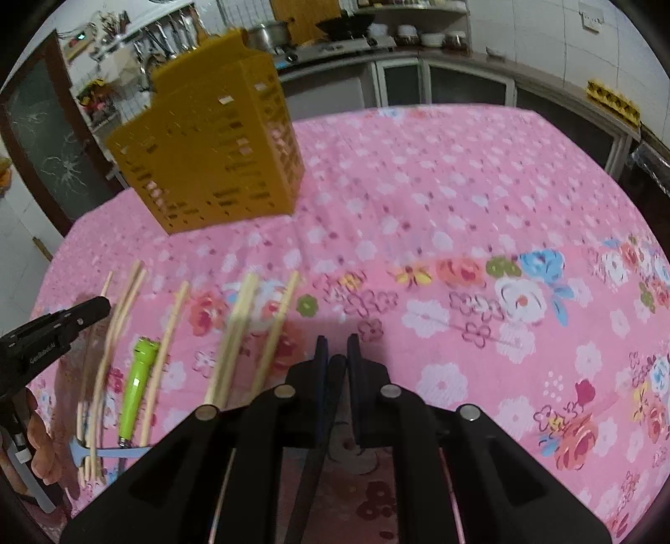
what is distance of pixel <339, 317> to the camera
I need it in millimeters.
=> 144 millimeters from the camera.
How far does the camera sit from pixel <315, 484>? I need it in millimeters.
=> Around 93 millimeters.
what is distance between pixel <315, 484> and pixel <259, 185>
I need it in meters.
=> They're about 0.200 meters apart.
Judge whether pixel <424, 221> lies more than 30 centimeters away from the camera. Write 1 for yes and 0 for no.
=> 0
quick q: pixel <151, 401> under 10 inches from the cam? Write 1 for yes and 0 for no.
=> 1
